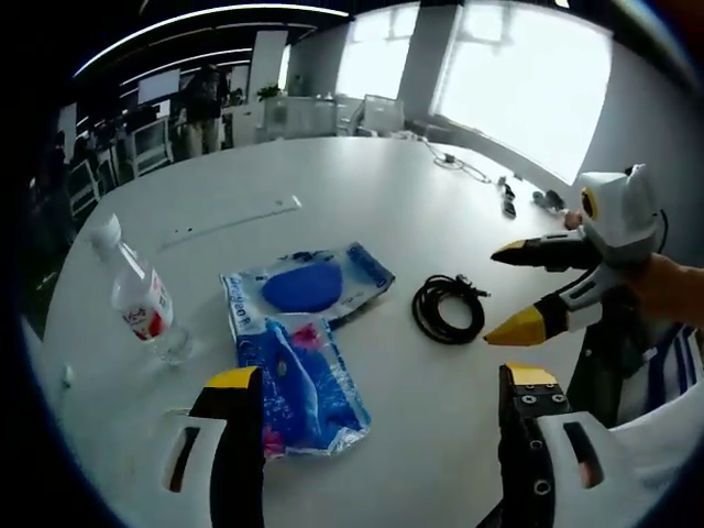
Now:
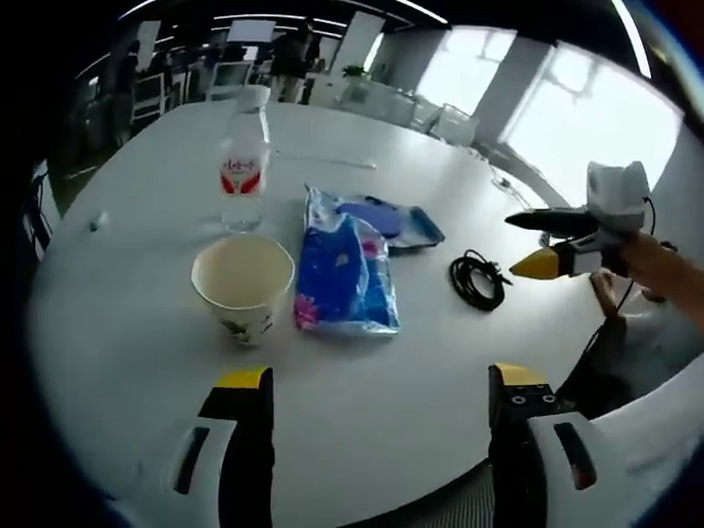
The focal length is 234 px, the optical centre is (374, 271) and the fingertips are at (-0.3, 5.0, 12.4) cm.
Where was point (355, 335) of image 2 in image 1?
[324, 457]
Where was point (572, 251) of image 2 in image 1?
[563, 307]
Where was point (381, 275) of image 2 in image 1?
[332, 368]
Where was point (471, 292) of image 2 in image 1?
[443, 329]
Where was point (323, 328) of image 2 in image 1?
[292, 454]
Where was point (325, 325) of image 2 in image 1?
[292, 452]
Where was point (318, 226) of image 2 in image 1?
[247, 328]
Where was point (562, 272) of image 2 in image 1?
[551, 334]
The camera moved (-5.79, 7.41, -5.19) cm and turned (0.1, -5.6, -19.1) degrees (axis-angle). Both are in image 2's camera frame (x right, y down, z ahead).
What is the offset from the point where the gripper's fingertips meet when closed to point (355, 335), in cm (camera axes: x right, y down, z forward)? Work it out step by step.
Same point in image 1: (324, 457)
Lens distortion: too large to triangulate
Depth ≈ 22.7 cm
Right of the camera ≈ -2.0 cm
Down from the camera ≈ 6.4 cm
From the fingertips = (right, down, depth) - fingertips = (-2.0, 6.4, 22.7) - (-0.3, 5.0, 12.4) = (-1.7, 1.4, 10.3) cm
Between the fingers? no
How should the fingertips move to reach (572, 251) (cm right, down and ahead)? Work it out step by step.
Same point in image 1: (563, 307)
Lens distortion: too large to triangulate
Depth ≈ 15.8 cm
Right of the camera ≈ 18.3 cm
Down from the camera ≈ -1.9 cm
From the fingertips = (right, down, depth) - fingertips = (18.3, -1.9, 15.8) - (-0.3, 5.0, 12.4) = (18.6, -6.9, 3.4) cm
Between the fingers? no
